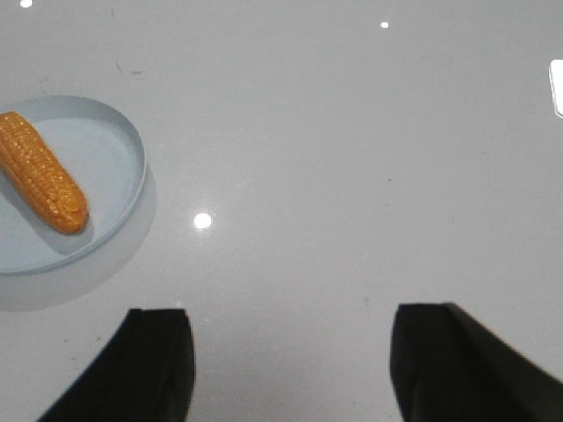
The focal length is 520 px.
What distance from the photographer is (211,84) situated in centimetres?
52.7

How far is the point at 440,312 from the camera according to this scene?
0.108 metres

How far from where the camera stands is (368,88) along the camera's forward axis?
52.3 cm

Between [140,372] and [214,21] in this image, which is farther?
[214,21]

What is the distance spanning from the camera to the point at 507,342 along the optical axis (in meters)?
0.383

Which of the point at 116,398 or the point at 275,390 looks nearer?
the point at 116,398

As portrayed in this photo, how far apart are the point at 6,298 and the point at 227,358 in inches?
6.95

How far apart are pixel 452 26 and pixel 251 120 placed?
0.840 feet

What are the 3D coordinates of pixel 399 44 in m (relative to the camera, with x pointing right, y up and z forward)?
(0.125, 0.177, 0.558)

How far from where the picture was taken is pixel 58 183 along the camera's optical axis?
16.45 inches

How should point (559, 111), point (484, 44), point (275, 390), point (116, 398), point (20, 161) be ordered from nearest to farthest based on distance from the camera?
point (116, 398), point (275, 390), point (20, 161), point (559, 111), point (484, 44)

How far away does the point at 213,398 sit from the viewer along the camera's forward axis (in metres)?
0.362

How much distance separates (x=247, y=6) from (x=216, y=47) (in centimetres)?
7.5

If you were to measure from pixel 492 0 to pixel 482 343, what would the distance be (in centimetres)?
60.4

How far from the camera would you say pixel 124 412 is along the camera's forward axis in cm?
8.0

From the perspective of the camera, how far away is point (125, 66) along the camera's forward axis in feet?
1.779

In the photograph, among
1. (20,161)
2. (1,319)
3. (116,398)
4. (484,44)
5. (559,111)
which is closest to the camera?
(116,398)

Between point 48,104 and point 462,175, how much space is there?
38.6cm

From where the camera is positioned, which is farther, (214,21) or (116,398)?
(214,21)

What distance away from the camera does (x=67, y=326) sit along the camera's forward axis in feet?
1.282

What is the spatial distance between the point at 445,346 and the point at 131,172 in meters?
0.410

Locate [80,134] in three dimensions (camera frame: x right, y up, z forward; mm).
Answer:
(-188, 71, 492)

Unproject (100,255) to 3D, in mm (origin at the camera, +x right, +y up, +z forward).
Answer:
(-145, -35, 424)
